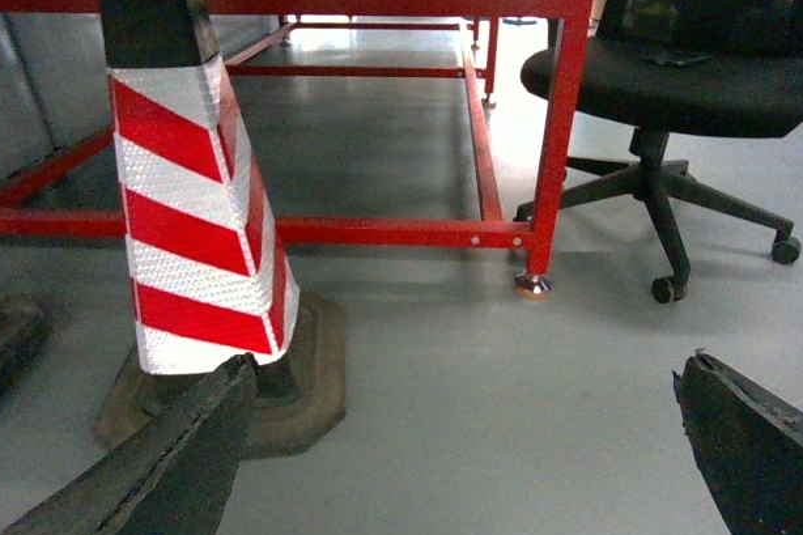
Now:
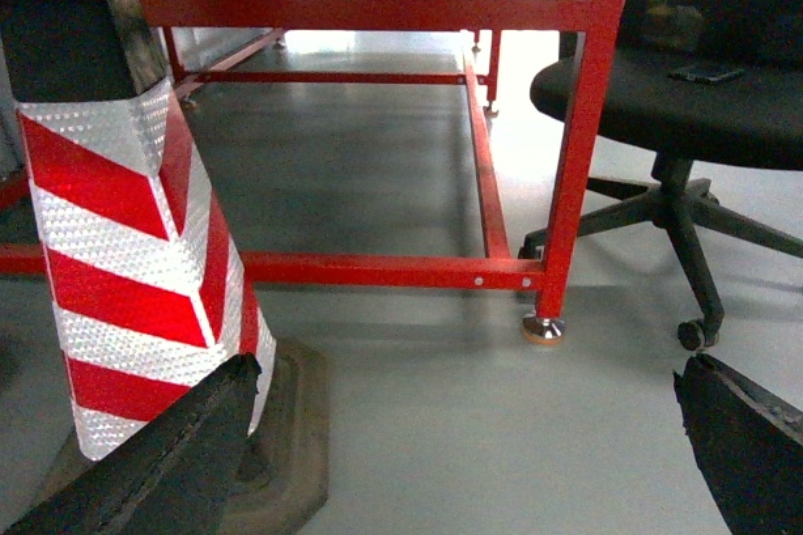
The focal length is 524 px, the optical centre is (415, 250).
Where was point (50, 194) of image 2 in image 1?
[131, 142]
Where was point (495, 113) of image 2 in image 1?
[492, 104]
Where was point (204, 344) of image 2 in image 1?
[247, 273]
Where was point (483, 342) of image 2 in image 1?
[479, 296]
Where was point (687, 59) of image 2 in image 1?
[661, 47]
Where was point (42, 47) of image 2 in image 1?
[132, 25]
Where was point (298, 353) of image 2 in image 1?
[317, 303]
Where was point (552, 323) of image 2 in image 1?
[540, 280]
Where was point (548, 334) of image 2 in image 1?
[537, 289]
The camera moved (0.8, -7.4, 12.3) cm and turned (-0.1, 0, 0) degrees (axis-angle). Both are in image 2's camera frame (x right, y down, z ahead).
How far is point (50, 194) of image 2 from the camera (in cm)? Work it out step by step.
In image 1: (131, 142)
Lens distortion: small
With the camera's turn undone = (131, 142) rotated by (0.1, 0, 0) degrees = (131, 141)
Shift in x = 131 - 50 = 81 px
Pixels from centre = 131 - 415 = -284 px
Depth = (focal length · move right - pixels from centre · move ahead) / shift = (524 · 0.8 - (-284) · 12.3) / 81 = (419.2 - (-3493.2)) / 81 = 3912.4 / 81 = 48.3 cm
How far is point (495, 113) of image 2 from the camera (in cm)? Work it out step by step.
In image 1: (492, 104)
Lens distortion: small
With the camera's turn undone = (492, 104) rotated by (0.1, 0, 0) degrees = (492, 103)
Shift in y = 103 - 113 = -10 px
Pixels from centre = 103 - 250 = -147 px
Depth = (focal length · move down - pixels from centre · move ahead) / shift = (524 · (-7.4) - (-147) · 12.3) / (-10) = (-3877.6 - (-1808.1)) / (-10) = -2069.5 / (-10) = 206.9 cm
